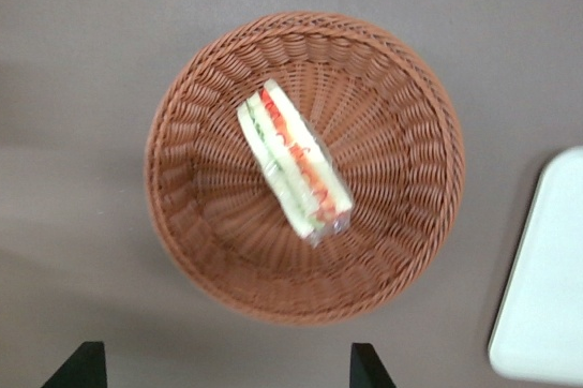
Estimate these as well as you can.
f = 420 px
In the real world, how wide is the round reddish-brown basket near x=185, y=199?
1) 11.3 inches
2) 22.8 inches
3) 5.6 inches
1
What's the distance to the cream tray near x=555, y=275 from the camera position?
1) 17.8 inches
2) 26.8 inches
1
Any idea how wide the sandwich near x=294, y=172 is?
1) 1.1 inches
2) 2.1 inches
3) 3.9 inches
2
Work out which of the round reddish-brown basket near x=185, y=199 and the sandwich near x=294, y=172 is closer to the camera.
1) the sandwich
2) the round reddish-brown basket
1
